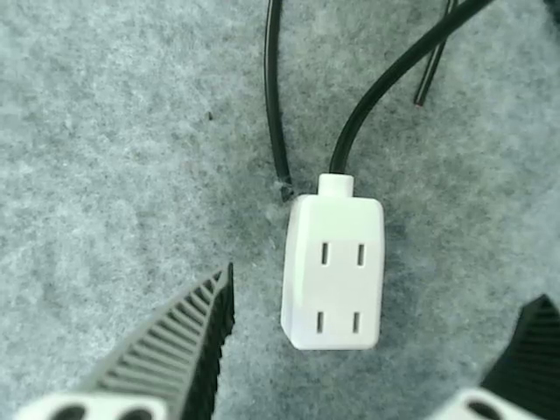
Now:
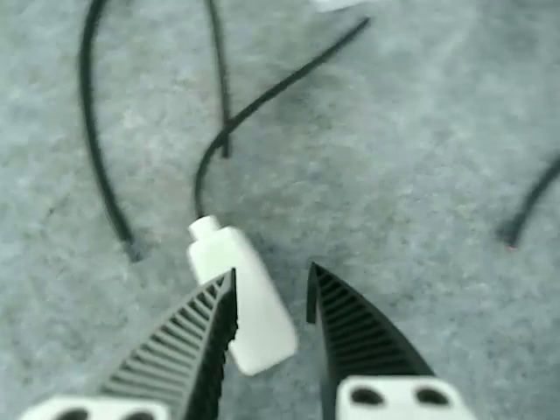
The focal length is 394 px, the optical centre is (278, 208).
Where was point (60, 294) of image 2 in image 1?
[199, 211]
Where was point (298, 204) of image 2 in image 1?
[476, 181]
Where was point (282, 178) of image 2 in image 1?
[471, 145]
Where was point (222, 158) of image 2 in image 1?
[412, 103]
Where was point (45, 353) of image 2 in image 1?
[171, 268]
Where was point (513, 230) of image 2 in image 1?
out of view
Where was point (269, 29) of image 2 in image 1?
out of view
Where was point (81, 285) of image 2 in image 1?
[223, 207]
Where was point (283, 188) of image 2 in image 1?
[467, 158]
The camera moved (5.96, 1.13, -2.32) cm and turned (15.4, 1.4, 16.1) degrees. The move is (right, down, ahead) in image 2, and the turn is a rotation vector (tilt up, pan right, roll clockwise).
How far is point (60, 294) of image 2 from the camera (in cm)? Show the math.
Same point in image 1: (199, 211)
Lens distortion: small
Corrected for the turn = (199, 211) rotated by (-15.4, -1.4, -16.1) degrees = (205, 344)
Shift in x = 205 - 60 = 145 px
Pixels from centre = 205 - 278 = -73 px
Depth = (focal length × move right - pixels from centre × move ahead) / shift = (394 × 5.96 - (-73) × (-2.32)) / 145 = (2348.24 - 169.36) / 145 = 2178.88 / 145 = 15.0 cm
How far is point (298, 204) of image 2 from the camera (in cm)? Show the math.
Same point in image 1: (476, 181)
Lens distortion: small
Corrected for the turn = (476, 181) rotated by (-15.4, -1.4, -16.1) degrees = (464, 234)
Shift in x = 464 - 298 = 166 px
Pixels from centre = 464 - 278 = 186 px
Depth = (focal length × move right - pixels from centre × move ahead) / shift = (394 × 5.96 - 186 × (-2.32)) / 166 = (2348.24 - (-431.52)) / 166 = 2779.76 / 166 = 16.7 cm
